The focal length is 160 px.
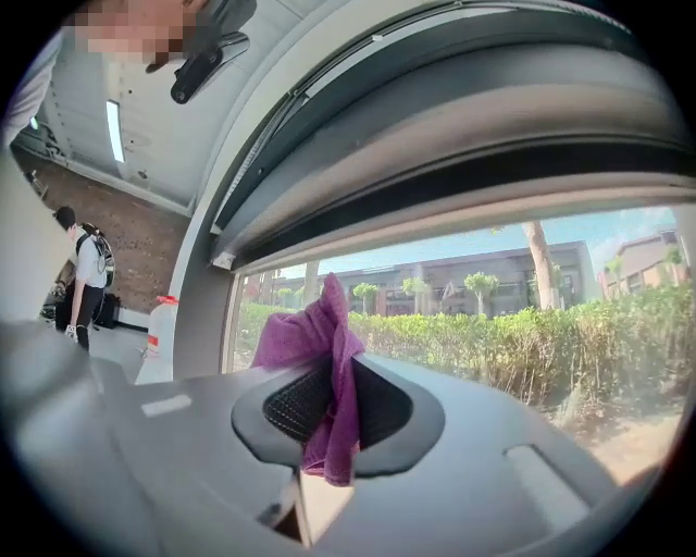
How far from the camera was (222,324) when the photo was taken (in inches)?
12.72

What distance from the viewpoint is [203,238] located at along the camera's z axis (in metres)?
0.305

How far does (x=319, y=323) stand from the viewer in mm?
105

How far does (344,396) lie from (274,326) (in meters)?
0.067

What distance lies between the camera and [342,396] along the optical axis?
3.47 inches

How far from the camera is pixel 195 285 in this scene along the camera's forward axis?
287mm

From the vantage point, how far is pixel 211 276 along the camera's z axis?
1.039 ft

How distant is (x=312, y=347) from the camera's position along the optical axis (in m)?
0.102

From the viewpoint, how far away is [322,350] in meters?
0.100

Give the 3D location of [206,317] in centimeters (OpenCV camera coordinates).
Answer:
(-31.4, 9.5, 29.8)

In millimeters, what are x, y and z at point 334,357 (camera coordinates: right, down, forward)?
(-7, 51, 94)

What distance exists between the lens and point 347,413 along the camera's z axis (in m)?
0.085

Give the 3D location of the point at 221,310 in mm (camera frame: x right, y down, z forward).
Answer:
(-290, 84, 326)
